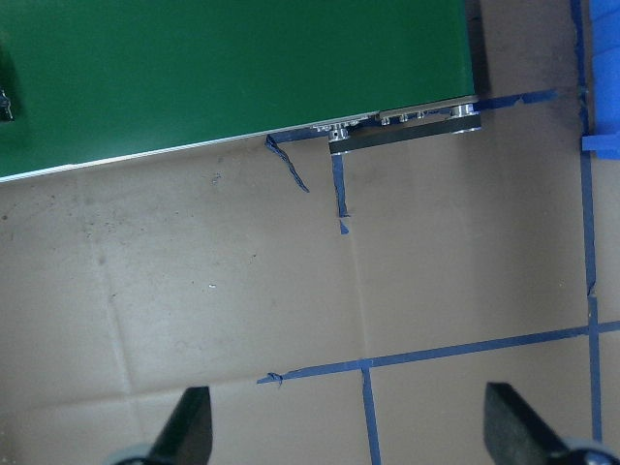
depth to the point at (48,398) - 471 millimeters
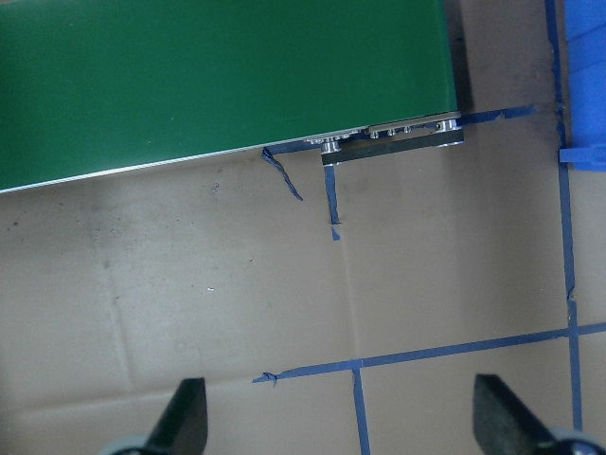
depth to the point at (566,226) - 459 millimeters
